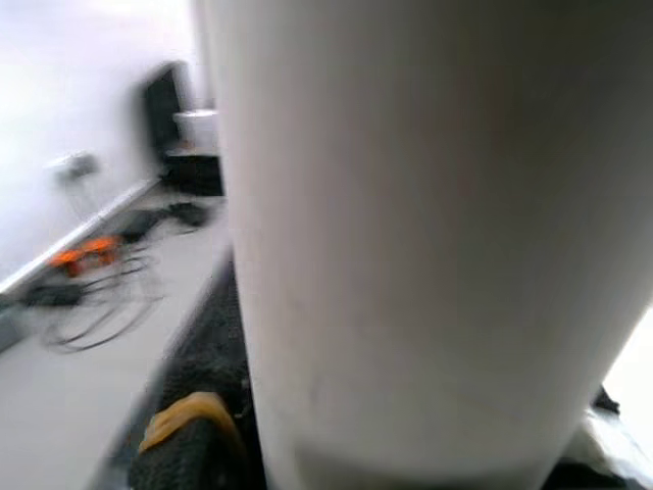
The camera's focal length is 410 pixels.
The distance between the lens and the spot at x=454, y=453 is 2 inches.
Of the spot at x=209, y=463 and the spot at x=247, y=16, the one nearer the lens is the spot at x=247, y=16.
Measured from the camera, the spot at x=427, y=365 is 2 inches away.
